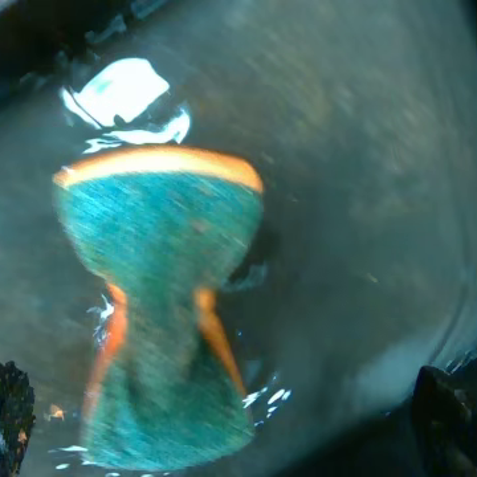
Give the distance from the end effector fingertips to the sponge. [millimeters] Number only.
48

